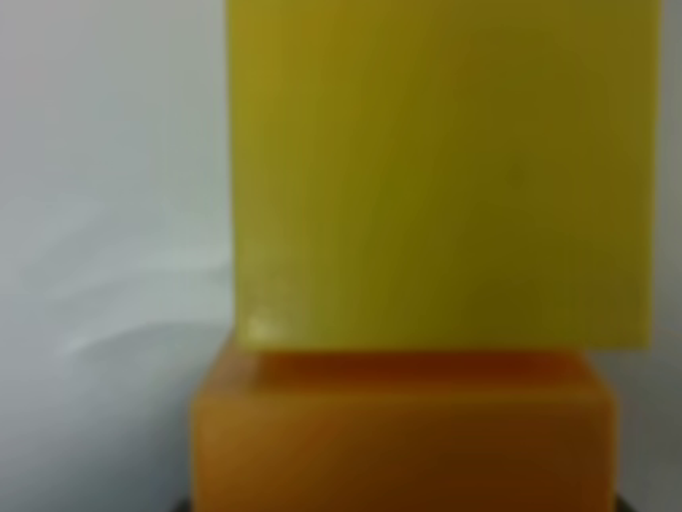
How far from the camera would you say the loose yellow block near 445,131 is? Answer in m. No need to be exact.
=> Around 0.10 m
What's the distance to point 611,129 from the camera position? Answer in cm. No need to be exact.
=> Around 10 cm
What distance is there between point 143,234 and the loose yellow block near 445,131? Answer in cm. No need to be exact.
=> Around 6 cm
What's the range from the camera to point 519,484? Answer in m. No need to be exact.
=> Around 0.10 m
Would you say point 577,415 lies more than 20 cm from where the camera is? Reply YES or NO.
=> NO
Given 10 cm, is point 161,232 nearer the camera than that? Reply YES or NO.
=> NO
